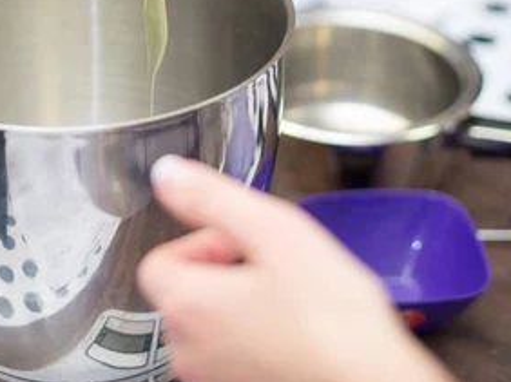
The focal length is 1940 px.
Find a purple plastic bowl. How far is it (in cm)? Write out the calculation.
Position in the image: (410, 248)
Opposite edges: (318, 194), (479, 296)
Span in the image = √((479 - 318)² + (296 - 194)²) = 191 px
True span ≈ 9.0 cm
Distance from the camera = focal length × true span / span in the image = 1940 × 9.0 / 191 = 91.4 cm
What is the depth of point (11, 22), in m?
0.938
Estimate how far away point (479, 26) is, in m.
1.166
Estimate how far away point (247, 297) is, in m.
0.705
